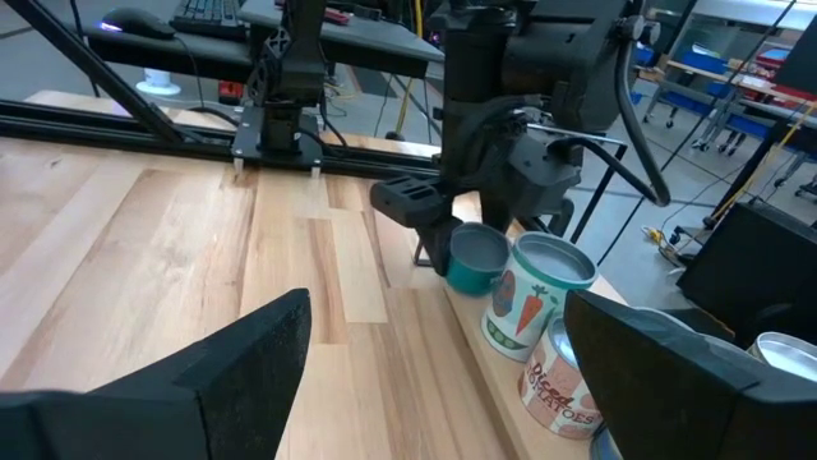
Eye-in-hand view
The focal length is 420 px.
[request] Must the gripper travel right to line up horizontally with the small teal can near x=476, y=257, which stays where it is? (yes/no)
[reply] Yes.
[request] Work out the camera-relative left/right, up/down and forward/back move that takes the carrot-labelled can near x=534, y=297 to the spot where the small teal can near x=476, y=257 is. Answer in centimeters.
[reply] 2.7 left, 2.3 up, 8.5 forward
